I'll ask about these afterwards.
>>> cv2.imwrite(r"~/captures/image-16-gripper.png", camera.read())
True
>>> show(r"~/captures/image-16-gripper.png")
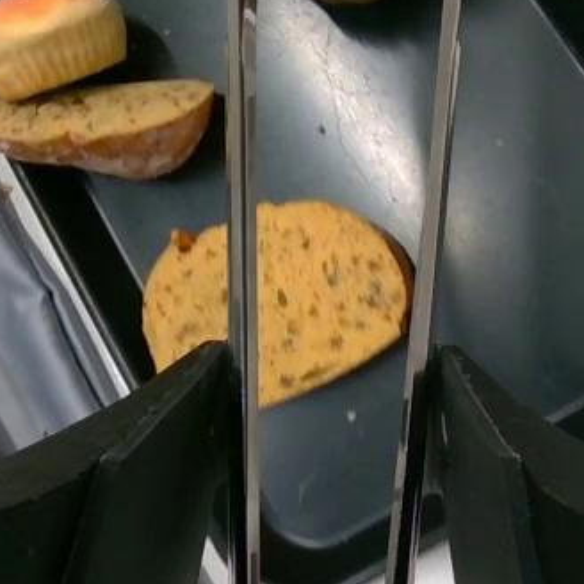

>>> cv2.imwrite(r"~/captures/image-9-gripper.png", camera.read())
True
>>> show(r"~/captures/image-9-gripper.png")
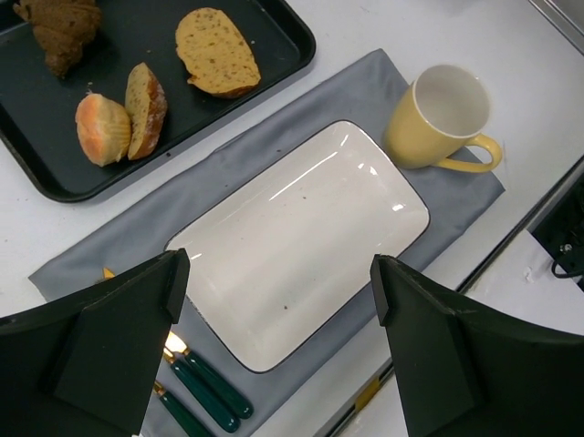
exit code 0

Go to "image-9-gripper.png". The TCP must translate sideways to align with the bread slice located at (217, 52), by 3 inches to the left.
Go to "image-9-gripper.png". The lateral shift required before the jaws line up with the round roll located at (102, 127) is 7 inches to the left.
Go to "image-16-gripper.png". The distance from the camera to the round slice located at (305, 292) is 11 inches.
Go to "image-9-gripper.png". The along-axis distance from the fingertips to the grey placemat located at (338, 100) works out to 12 inches.
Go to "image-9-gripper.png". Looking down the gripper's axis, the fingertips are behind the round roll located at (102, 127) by 7 inches.
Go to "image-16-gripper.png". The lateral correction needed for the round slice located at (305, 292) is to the left.
